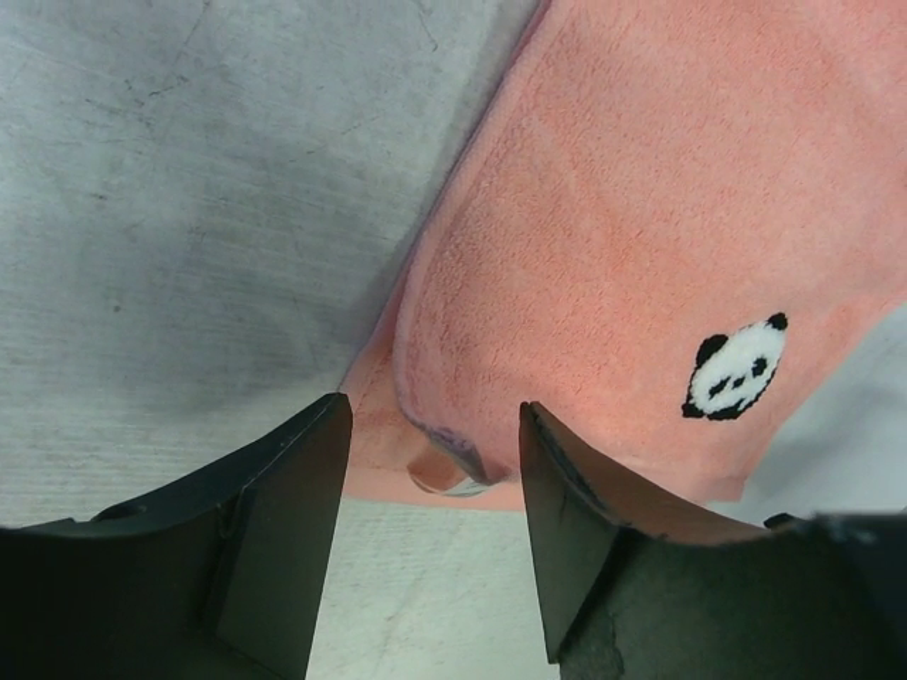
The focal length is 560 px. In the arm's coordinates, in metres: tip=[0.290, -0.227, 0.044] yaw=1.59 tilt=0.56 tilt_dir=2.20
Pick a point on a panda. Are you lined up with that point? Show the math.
Panda: at (734, 369)
Going straight down, the gripper lands at: (397, 362)
Gap right in the image: about 0.159 m
Gap up in the image: about -0.049 m
Image right, in the arm's axes = (cos(yaw), sin(yaw)) = (cos(1.59), sin(1.59)) = (-0.019, 1.000)
Image up, in the arm's axes = (-sin(yaw), cos(yaw)) = (-1.000, -0.019)
Move = gap right * image right + gap up * image up = 0.159 * (-0.019, 1.000) + (-0.049) * (-1.000, -0.019) = (0.046, 0.160) m
New position = tip + move = (0.290, -0.227) + (0.046, 0.160) = (0.336, -0.067) m
Distance to move = sqrt(0.046^2 + 0.160^2) = 0.166 m
Lined up (within 0.02 m)? 0.166 >= 0.02, so no
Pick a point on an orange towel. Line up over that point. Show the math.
Orange towel: at (662, 241)
Going straight down, the gripper lands at: (397, 362)
Gap right in the image: about 0.100 m
Gap up in the image: about 0.021 m
Image right, in the arm's axes = (cos(yaw), sin(yaw)) = (cos(1.59), sin(1.59)) = (-0.019, 1.000)
Image up, in the arm's axes = (-sin(yaw), cos(yaw)) = (-1.000, -0.019)
Move = gap right * image right + gap up * image up = 0.100 * (-0.019, 1.000) + 0.021 * (-1.000, -0.019) = (-0.023, 0.100) m
New position = tip + move = (0.290, -0.227) + (-0.023, 0.100) = (0.267, -0.127) m
Distance to move = sqrt((-0.023)^2 + 0.100^2) = 0.103 m
Lined up before moving (within 0.02 m)? 0.103 >= 0.02, so no
